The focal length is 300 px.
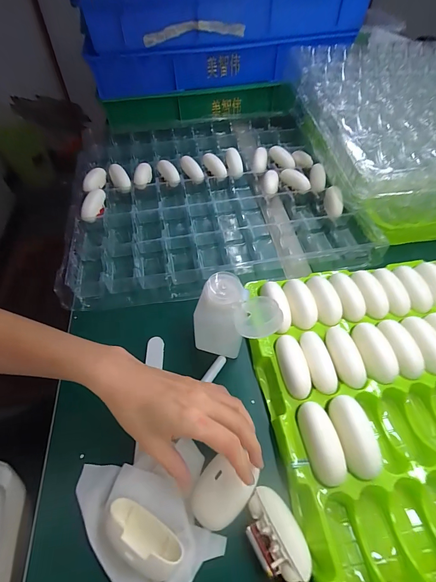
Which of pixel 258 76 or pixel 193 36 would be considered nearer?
pixel 193 36

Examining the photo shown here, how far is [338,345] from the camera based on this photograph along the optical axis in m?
0.326

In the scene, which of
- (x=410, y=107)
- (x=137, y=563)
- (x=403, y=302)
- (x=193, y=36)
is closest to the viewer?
(x=137, y=563)

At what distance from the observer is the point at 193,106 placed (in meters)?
0.644

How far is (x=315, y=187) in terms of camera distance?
0.511m

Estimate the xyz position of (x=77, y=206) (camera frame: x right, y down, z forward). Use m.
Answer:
(-0.227, -0.137, 0.477)

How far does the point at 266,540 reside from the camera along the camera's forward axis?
0.804 ft

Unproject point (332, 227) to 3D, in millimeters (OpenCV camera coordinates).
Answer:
(187, -104, 480)

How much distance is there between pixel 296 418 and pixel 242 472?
8.4 cm

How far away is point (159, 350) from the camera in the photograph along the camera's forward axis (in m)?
0.361

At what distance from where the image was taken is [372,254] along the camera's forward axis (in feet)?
1.381

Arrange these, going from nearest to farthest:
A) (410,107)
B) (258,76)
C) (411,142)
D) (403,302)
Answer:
1. (403,302)
2. (411,142)
3. (410,107)
4. (258,76)

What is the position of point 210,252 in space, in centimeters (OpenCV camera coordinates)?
(-1.2, -5.9, 45.5)

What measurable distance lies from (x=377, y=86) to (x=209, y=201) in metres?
0.340

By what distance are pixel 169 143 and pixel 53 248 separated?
1444mm

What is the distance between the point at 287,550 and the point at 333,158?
459 mm

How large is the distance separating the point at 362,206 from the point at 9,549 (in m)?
0.564

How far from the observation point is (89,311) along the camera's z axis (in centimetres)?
38.6

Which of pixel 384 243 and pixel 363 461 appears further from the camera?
pixel 384 243

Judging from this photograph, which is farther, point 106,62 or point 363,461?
point 106,62

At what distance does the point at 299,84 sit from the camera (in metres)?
0.537

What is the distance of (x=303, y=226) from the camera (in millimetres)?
463

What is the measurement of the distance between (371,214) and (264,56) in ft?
1.378
